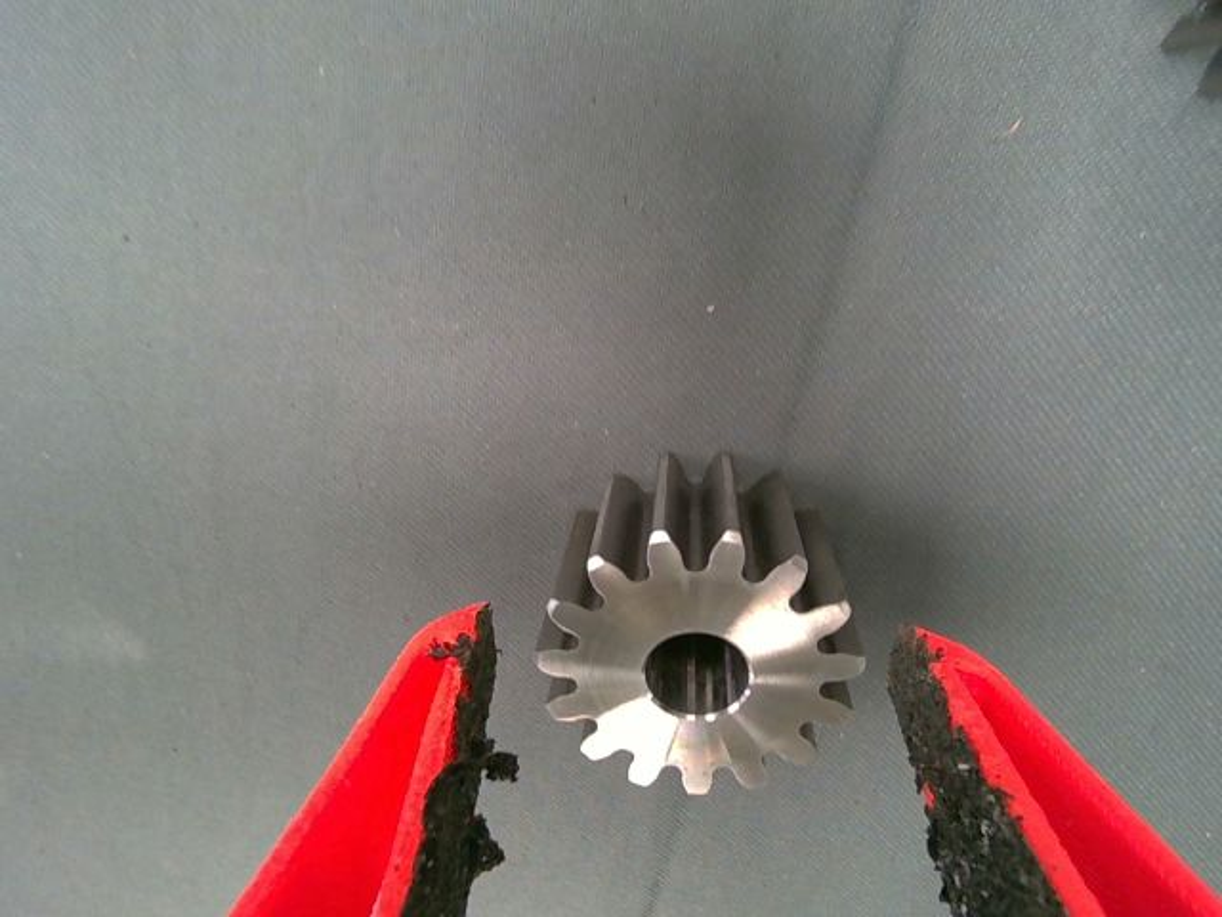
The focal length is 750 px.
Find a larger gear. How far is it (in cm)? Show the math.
Location: (695, 652)
Opposite edges: (558, 581), (857, 673)
Size in the image = sqrt((857 - 558)**2 + (673 - 581)**2) = 313 px
Real size ~ 4.3 cm
Distance = focal length * real size / size in the image = 750 * 4.3 / 313 = 10.3 cm
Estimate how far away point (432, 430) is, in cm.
13.5
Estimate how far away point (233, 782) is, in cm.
17.9
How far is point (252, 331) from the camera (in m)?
0.130
